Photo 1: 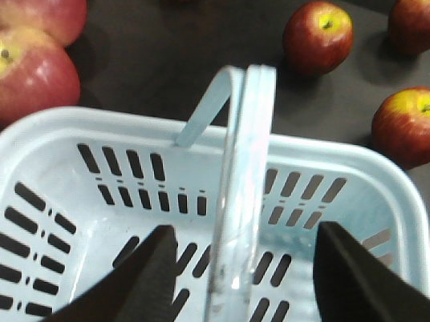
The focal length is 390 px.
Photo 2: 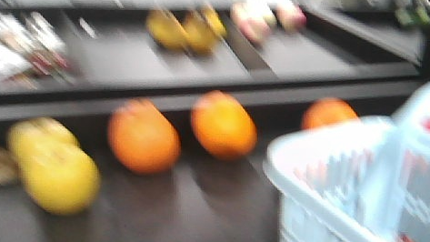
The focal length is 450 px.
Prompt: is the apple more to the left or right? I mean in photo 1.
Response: right

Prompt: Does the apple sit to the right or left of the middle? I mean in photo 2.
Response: left

